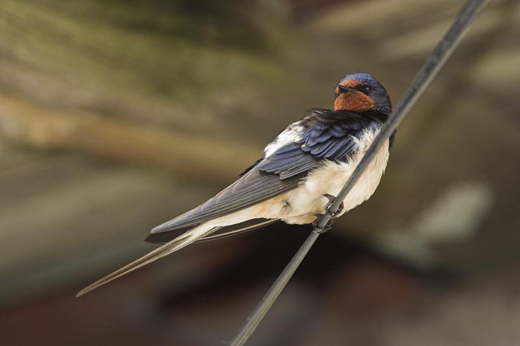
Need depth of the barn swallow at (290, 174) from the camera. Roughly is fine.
50 cm.
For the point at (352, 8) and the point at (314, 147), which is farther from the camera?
The point at (352, 8).
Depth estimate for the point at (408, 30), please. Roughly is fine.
63 cm.
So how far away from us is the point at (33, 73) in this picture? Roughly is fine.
64 cm.
